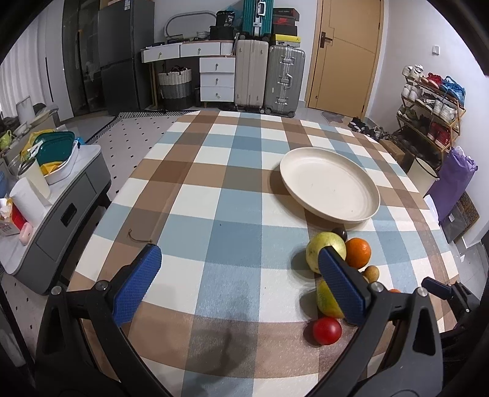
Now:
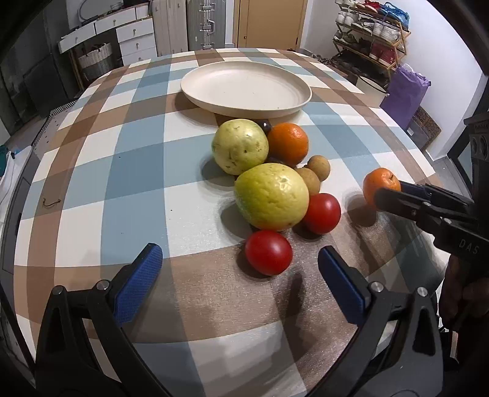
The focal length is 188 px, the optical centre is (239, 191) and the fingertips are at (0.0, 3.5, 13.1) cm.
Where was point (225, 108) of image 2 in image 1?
[315, 210]
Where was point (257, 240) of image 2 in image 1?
[323, 322]
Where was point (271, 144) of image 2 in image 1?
[347, 255]
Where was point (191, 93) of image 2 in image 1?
[288, 182]
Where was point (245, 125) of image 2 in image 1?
[337, 242]
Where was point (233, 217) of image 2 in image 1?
[308, 302]
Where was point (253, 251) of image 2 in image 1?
[318, 329]
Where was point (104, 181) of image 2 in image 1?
[205, 243]
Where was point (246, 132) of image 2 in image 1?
[336, 248]
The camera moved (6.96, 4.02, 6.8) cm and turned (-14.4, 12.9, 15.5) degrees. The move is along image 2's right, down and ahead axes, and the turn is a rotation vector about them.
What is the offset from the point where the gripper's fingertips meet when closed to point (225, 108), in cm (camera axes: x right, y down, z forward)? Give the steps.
In image 1: (315, 210)
Lens distortion: too large to triangulate
Estimated depth ≈ 22.2 cm
Right of the camera ≈ -1.8 cm
Down from the camera ≈ -10.5 cm
Offset = (right, down, depth) − fingertips = (-1.8, -10.5, 22.2) − (0.0, 3.5, 13.1) = (-1.8, -14.0, 9.1) cm
Would the fingertips close on that exact spot? no
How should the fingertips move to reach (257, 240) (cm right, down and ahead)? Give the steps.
In image 1: (323, 322)
Lens distortion: too large to triangulate
Estimated depth ≈ 13.4 cm
Right of the camera = (x − centre x) × depth ÷ focal length = (257 − 239) × 13.4 ÷ 188 = 1.3 cm
Down from the camera = (y − centre y) × depth ÷ focal length = (240 − 191) × 13.4 ÷ 188 = 3.5 cm
Offset = (right, down, depth) − fingertips = (1.3, 3.5, 13.4) − (0.0, 3.5, 13.1) = (1.3, 0.0, 0.3) cm
Would the fingertips close on that exact spot? yes
